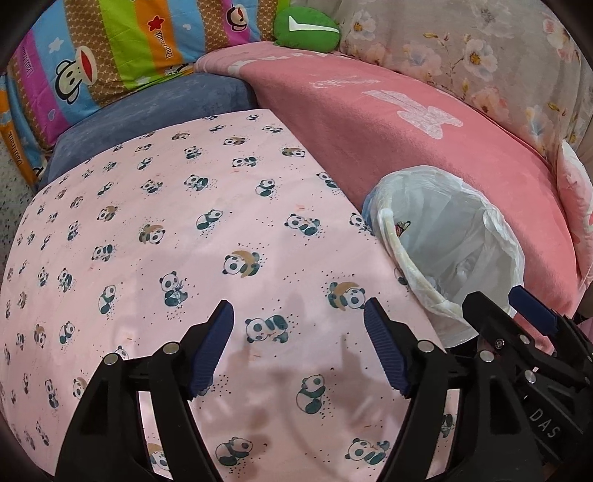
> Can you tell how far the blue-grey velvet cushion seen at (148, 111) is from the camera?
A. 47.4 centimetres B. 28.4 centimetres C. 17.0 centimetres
A.
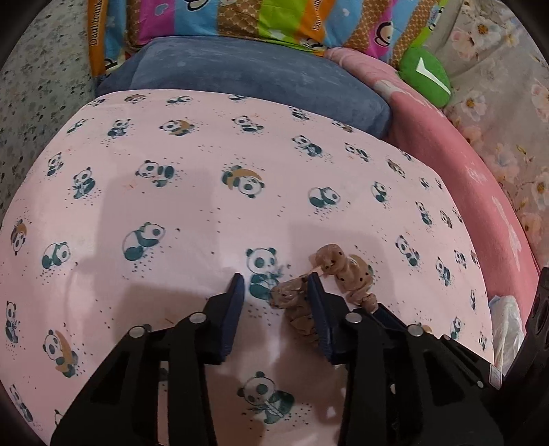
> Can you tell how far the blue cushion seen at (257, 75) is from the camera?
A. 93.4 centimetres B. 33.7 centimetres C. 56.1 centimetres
B.
